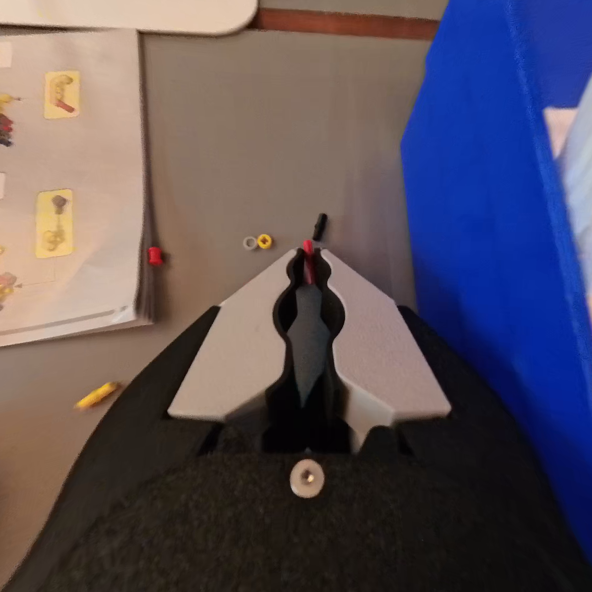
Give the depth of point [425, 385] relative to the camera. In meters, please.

Approximately 0.069 meters.

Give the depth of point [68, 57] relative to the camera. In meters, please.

Approximately 0.180 meters.

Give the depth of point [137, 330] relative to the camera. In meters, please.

Approximately 0.155 meters.

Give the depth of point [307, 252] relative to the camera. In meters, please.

Approximately 0.149 meters.

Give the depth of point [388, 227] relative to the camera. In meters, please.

Approximately 0.166 meters.

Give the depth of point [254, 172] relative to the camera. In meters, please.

Approximately 0.171 meters.

